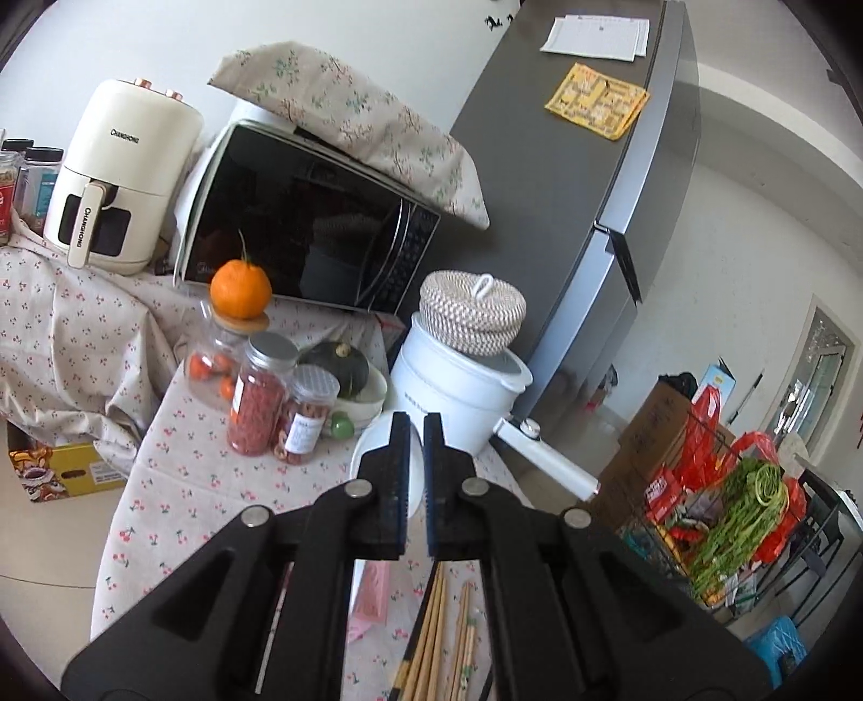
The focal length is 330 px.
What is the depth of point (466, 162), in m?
0.593
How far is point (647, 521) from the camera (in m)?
0.396
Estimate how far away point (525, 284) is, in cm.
70.8
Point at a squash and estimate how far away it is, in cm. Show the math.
Location: (340, 358)
Endpoints: (316, 345), (364, 387)
Span in the image = √((364 - 316)² + (387 - 345)²) = 64 px
Actual span ≈ 9.4 cm
Depth = focal length × actual span / span in the image = 330 × 9.4 / 64 = 48.5 cm
